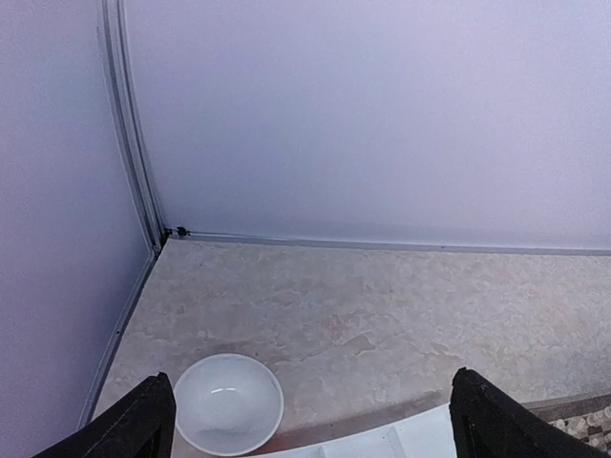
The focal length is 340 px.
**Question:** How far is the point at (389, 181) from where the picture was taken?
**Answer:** Roughly 21.3 inches.

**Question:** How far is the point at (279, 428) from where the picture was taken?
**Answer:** Roughly 13.2 inches.

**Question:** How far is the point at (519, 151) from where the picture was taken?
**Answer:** Roughly 19.1 inches.

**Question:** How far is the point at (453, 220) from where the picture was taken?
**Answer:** Roughly 22.9 inches.

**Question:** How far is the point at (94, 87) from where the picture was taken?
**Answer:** Roughly 15.4 inches.

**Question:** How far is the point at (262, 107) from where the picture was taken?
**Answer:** Roughly 18.6 inches.

